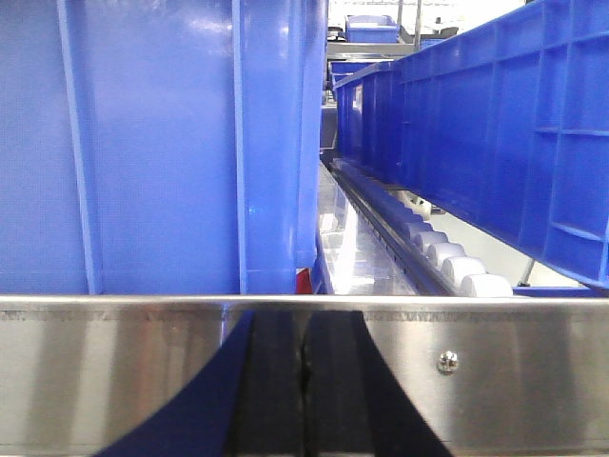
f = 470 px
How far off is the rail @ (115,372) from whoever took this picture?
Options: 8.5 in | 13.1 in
8.5 in
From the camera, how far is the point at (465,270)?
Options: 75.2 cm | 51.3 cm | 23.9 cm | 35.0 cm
35.0 cm
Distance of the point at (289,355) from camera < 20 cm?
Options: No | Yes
Yes
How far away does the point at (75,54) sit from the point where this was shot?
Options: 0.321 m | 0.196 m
0.196 m
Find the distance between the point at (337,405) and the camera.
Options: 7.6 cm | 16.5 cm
7.6 cm
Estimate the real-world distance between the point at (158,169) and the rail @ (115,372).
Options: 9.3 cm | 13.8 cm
9.3 cm
